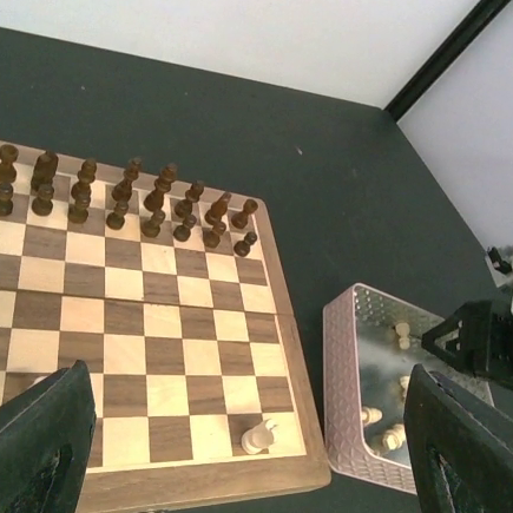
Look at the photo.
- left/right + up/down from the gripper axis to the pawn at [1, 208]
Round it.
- left by 19 cm, then down by 6 cm
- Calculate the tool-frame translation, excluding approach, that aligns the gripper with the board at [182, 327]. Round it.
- left by 6 cm, then down by 15 cm
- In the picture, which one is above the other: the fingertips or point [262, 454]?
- the fingertips
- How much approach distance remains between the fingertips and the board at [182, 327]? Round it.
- 23 cm
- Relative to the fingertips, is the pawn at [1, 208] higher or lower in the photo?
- higher
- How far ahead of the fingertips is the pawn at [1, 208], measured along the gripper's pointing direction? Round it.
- 25 cm
